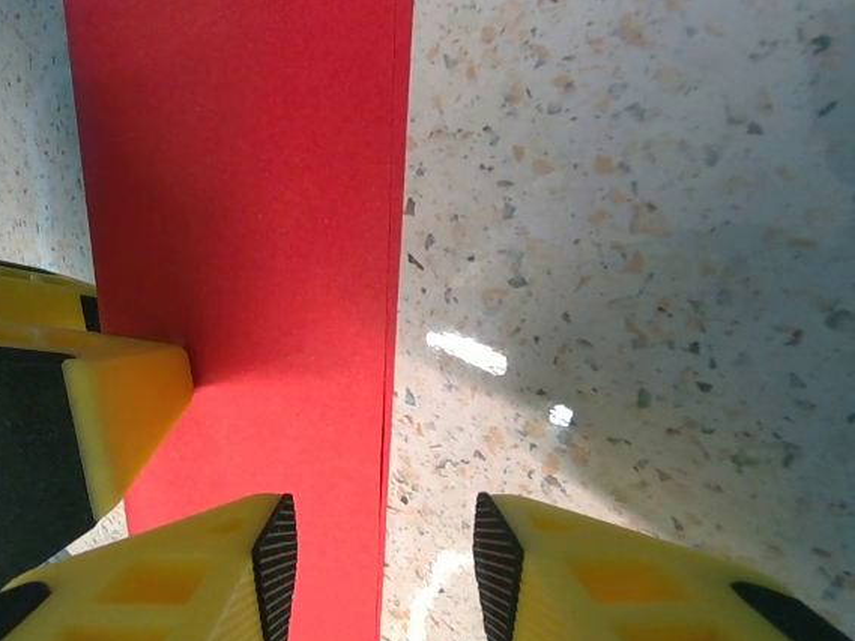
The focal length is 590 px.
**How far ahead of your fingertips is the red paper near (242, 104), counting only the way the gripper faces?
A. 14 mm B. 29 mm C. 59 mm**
C. 59 mm

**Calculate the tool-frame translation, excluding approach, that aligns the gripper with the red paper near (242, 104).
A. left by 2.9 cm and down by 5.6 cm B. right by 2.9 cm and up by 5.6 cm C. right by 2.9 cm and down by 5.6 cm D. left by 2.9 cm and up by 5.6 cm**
D. left by 2.9 cm and up by 5.6 cm

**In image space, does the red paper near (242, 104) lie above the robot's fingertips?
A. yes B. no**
A. yes

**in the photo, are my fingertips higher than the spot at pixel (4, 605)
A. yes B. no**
A. yes

